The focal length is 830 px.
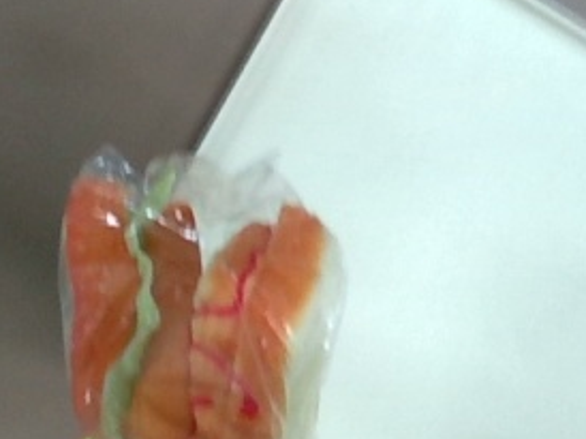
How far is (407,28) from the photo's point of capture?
35.9cm

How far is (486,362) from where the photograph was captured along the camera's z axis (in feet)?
1.346

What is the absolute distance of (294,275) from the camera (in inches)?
6.36

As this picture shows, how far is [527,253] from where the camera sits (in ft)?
1.283

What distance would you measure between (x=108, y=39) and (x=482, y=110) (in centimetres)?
17.1

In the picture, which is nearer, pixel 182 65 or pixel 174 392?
pixel 174 392

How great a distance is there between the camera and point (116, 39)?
0.368 meters

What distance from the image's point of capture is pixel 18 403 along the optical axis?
0.431 m

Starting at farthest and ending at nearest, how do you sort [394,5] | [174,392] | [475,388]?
[475,388] > [394,5] > [174,392]

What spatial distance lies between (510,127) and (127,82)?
0.174 m

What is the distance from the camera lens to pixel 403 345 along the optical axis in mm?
409

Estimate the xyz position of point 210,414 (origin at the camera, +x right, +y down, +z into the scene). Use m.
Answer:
(-0.013, 0.031, 0.133)

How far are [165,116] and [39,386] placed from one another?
0.157 metres

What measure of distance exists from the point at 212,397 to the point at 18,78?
282 millimetres

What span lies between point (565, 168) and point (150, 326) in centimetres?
27.9

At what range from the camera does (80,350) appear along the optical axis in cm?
14.5

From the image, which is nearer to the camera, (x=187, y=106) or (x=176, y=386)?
(x=176, y=386)

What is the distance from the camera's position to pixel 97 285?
0.502ft

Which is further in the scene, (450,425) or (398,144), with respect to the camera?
(450,425)

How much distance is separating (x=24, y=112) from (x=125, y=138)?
0.048 meters

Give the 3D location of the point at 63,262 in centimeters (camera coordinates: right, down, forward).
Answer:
(-4.7, 0.9, 17.0)

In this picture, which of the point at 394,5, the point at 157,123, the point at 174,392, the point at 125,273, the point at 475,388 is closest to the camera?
the point at 174,392

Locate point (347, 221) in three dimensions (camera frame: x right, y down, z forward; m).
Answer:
(0.025, 0.000, 0.389)
